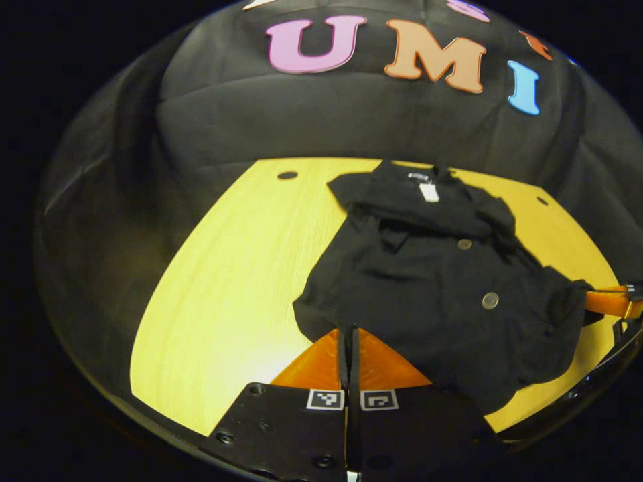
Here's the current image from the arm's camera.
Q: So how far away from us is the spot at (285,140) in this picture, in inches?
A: 23.4 inches, roughly.
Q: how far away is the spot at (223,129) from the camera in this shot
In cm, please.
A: It's about 56.2 centimetres away.
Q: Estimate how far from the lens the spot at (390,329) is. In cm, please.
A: 18.7 centimetres.
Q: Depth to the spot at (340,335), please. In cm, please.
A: About 12.6 centimetres from the camera.
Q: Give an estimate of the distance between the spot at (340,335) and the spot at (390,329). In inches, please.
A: It comes to 3.4 inches.
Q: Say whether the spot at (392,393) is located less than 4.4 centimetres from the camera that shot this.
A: No.
